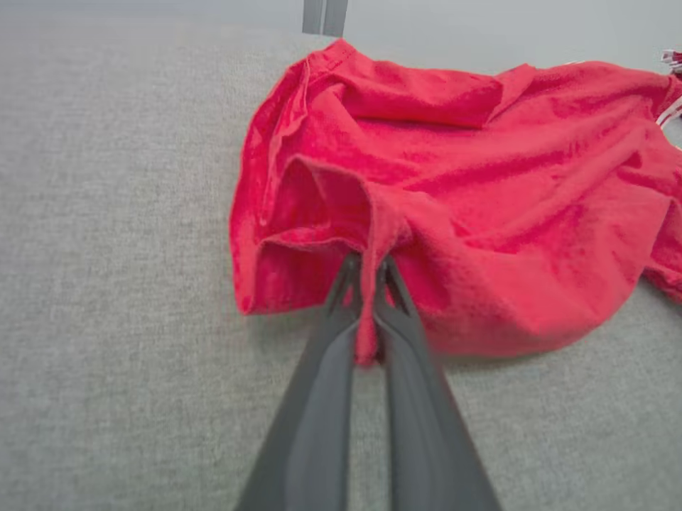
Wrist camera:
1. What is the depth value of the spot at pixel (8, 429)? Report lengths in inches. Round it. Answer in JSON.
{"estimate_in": 4}
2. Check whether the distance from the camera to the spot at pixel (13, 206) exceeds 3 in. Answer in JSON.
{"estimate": true}
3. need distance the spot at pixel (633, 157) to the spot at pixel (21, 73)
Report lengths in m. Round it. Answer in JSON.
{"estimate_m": 0.42}
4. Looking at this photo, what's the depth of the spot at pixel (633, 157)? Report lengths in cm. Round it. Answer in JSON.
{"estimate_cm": 25}
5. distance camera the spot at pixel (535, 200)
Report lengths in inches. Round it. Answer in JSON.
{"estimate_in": 8}
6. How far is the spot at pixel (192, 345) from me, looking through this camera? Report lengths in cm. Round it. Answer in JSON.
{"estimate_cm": 13}
